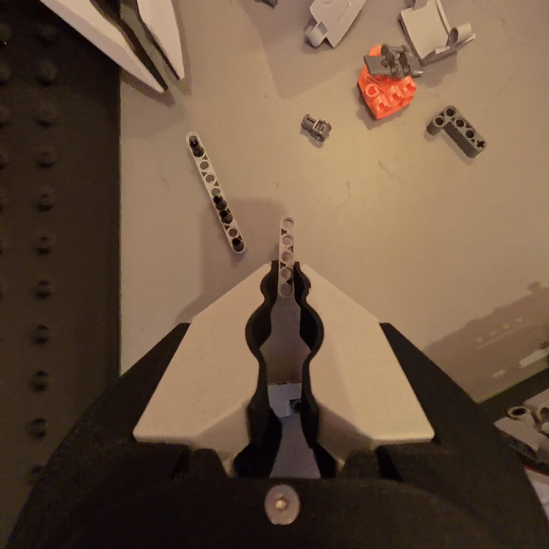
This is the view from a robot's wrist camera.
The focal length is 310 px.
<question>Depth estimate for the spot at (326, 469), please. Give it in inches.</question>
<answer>6.0 inches</answer>
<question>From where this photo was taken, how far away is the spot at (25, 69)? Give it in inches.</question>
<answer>6.6 inches</answer>
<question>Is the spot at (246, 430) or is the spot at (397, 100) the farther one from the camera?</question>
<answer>the spot at (397, 100)</answer>
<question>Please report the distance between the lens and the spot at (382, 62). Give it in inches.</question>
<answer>6.8 inches</answer>
